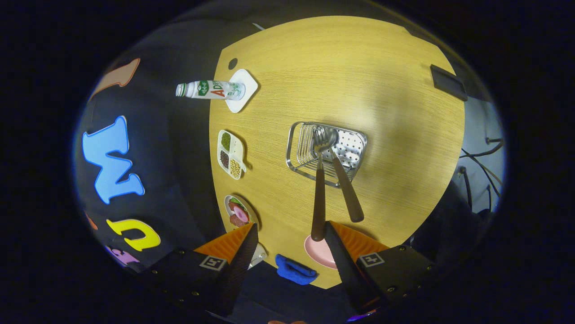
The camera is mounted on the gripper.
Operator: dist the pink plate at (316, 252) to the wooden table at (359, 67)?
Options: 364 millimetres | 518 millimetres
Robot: 518 millimetres
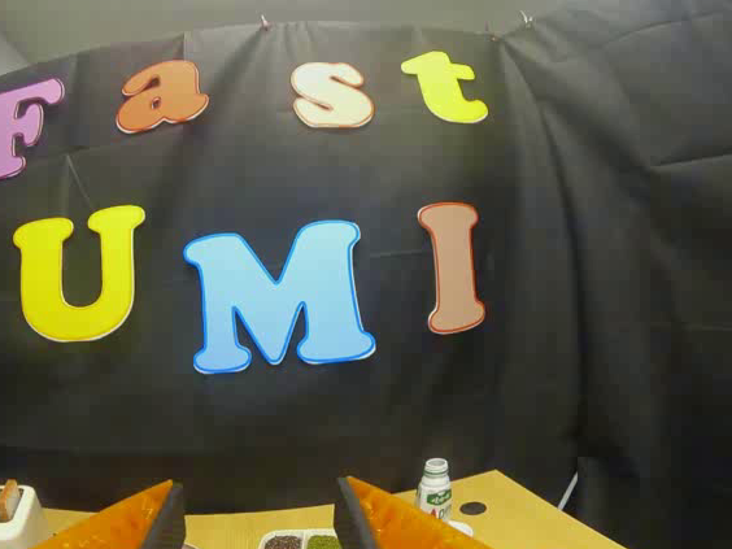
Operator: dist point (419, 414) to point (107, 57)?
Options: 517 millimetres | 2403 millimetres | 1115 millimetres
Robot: 1115 millimetres
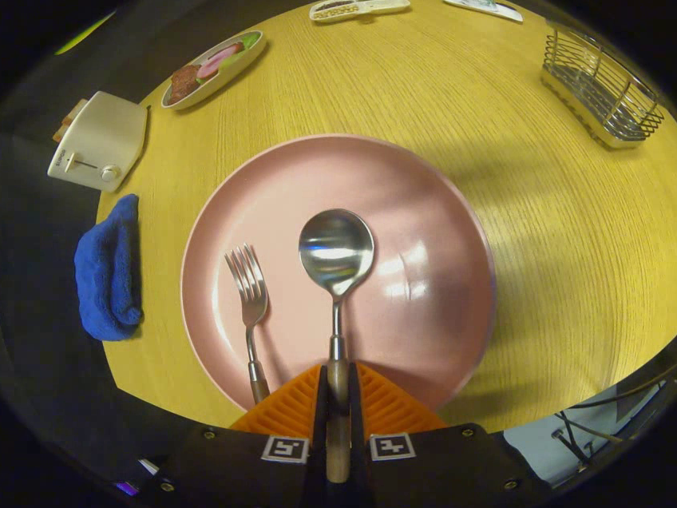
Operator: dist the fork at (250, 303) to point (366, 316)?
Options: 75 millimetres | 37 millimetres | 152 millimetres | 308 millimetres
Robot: 75 millimetres
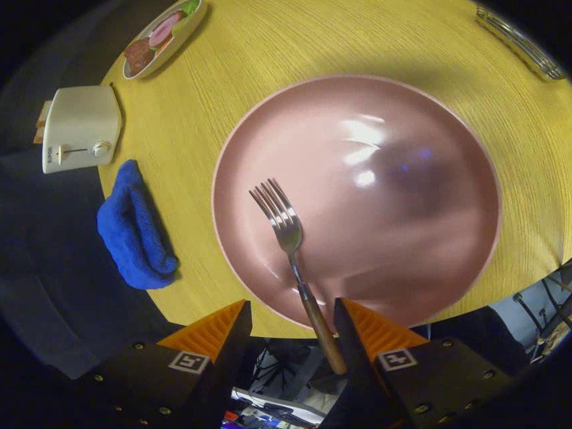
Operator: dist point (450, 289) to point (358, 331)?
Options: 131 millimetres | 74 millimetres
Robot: 74 millimetres
